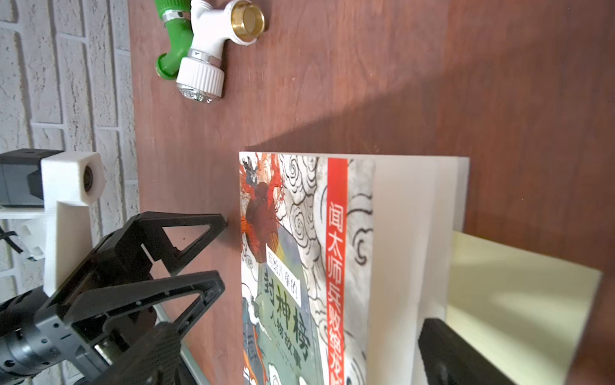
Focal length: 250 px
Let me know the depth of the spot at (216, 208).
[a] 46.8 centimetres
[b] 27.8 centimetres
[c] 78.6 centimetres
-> b
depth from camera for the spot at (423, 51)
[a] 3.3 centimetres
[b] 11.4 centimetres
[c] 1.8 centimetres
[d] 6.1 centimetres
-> b
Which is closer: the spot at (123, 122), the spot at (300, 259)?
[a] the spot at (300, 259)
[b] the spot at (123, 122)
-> a
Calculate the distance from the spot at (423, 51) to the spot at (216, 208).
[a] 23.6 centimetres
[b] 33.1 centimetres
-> a
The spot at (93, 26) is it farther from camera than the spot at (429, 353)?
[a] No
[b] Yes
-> b
